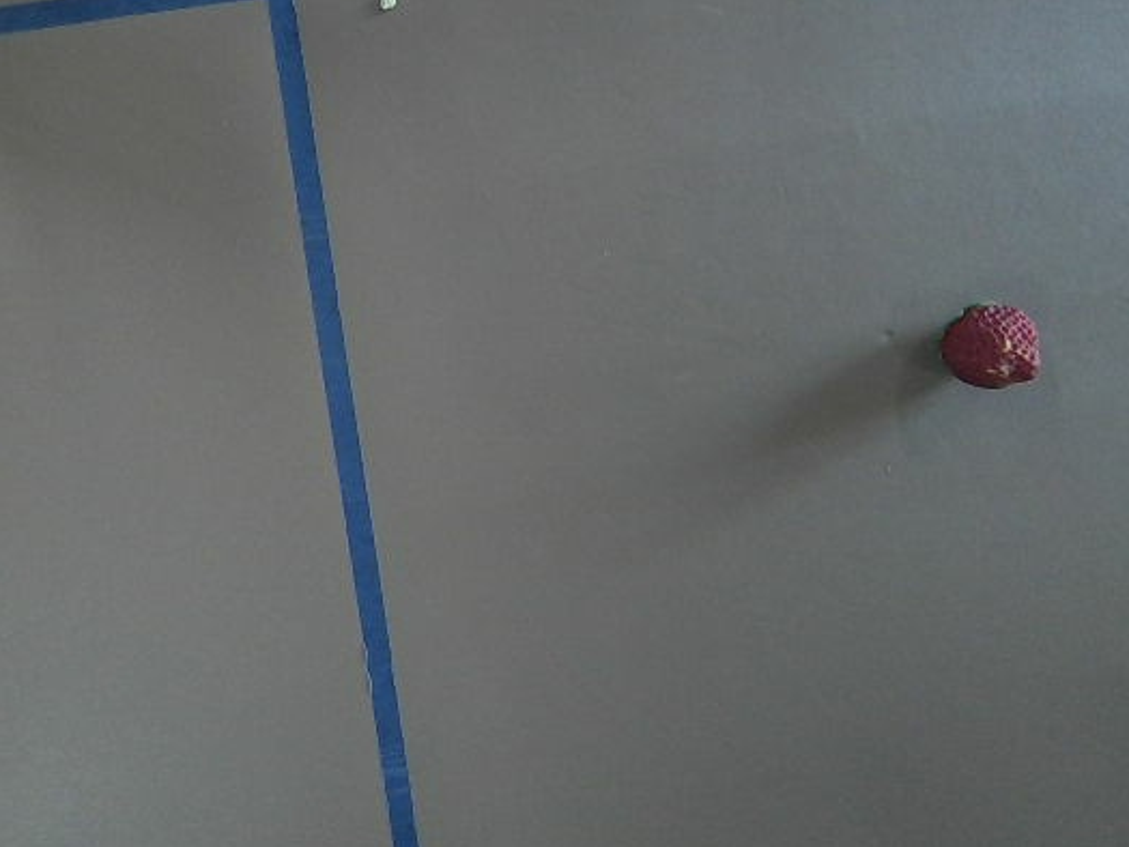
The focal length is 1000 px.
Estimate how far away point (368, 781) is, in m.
0.384
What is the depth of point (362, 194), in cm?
36.7
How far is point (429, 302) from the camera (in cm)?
37.0
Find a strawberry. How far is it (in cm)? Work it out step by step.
Pixel: (990, 347)
Edge pixels: (991, 306), (991, 388)
Apparent size = 388 - 306 = 82 px
Physical size ~ 2.9 cm
Depth = focal length * physical size / apparent size = 1000 * 2.9 / 82 = 35.4 cm
